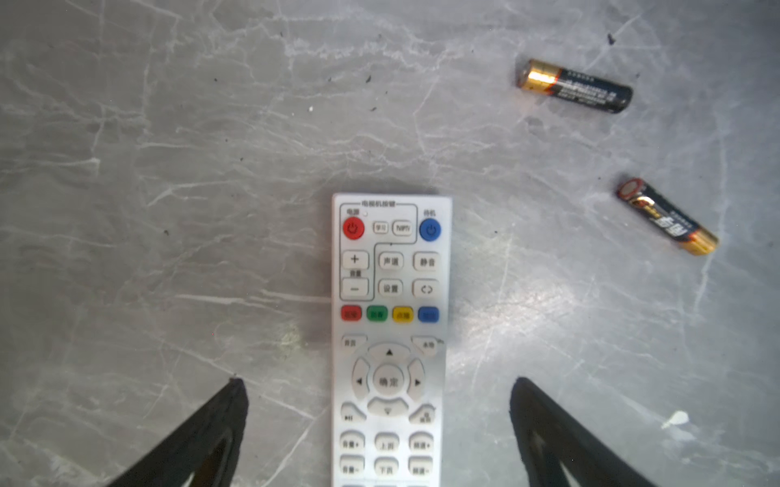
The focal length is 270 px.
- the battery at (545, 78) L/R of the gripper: right
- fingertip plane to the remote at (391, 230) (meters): 0.040
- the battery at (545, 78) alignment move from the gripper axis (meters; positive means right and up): 0.068, 0.092
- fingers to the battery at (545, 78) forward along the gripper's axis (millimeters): 63
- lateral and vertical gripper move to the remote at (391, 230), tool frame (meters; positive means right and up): 0.006, 0.040
